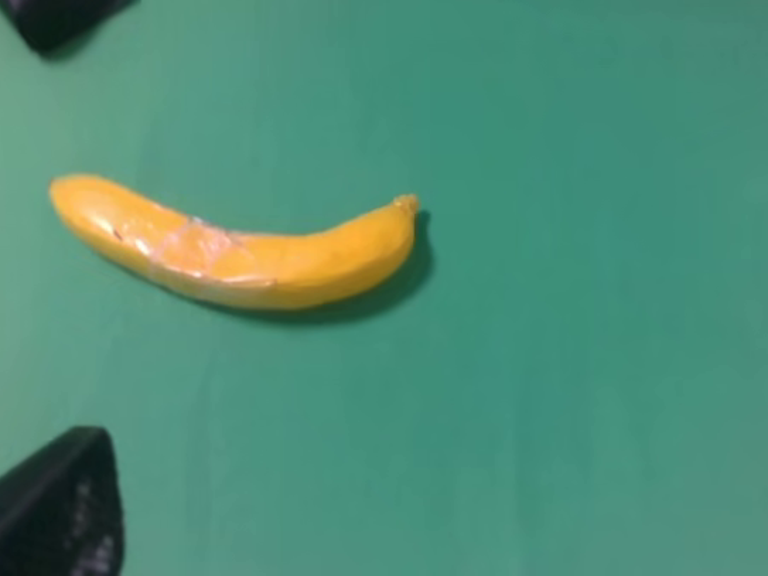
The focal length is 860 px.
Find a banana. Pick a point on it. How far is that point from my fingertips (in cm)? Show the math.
Where the fingertips would meet: pixel (434, 451), depth ≈ 12.0 cm
Banana: pixel (210, 263), depth ≈ 39.6 cm
Ahead = object depth - fingertip depth = 39.6 - 12.0 = 27.6 cm
Right of the fingertips ≈ -9.7 cm
Down from the fingertips ≈ -1.8 cm
Total distance = sqrt(ahead^2 + right^2 + down^2) = sqrt(27.6^2 + (-9.7)^2 + (-1.8)^2) = 29.3 cm
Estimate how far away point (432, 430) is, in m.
0.39
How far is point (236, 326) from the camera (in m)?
0.41
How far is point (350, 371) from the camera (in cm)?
40.1
